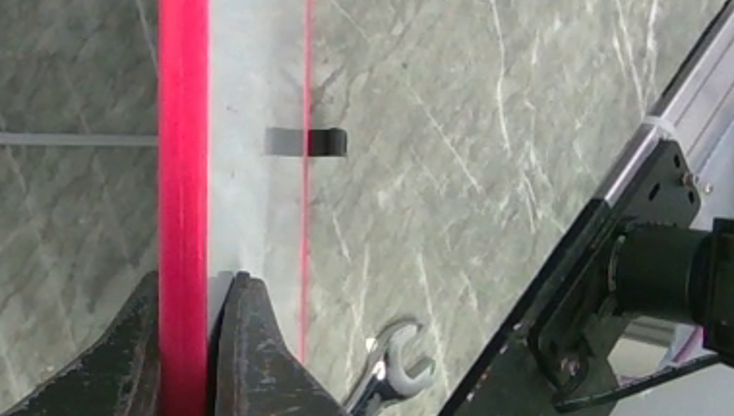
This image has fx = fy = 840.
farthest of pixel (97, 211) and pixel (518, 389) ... pixel (518, 389)
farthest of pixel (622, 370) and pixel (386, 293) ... pixel (622, 370)
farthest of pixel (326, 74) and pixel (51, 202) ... pixel (326, 74)
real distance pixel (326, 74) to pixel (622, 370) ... 0.336m
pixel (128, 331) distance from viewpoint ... 0.109m
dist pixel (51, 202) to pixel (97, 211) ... 0.022m
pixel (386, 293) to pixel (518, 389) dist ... 0.135m
